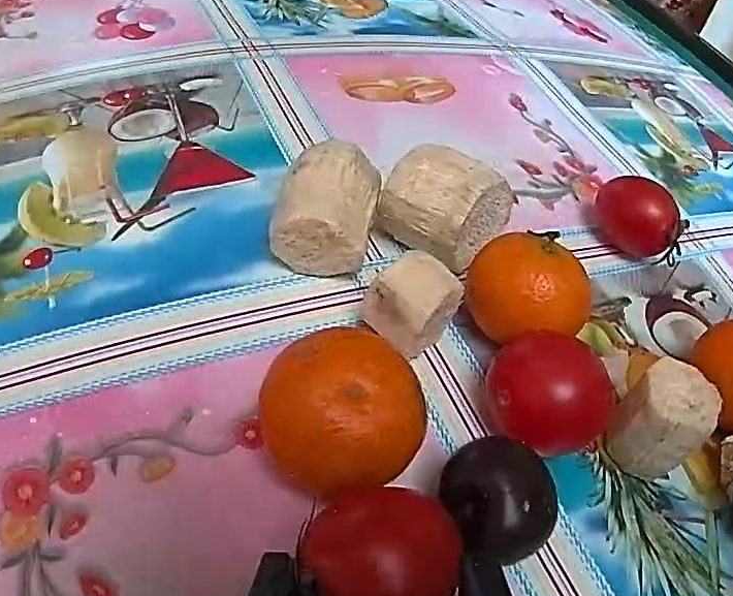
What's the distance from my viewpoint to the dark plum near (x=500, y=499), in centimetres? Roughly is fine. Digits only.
12
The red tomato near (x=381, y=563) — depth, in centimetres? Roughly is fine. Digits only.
10
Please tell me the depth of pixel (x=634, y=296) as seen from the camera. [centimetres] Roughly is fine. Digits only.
21
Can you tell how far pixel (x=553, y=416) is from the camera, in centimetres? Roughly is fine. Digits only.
14
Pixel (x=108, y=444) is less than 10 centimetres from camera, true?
no
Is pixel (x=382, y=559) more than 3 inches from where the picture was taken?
yes
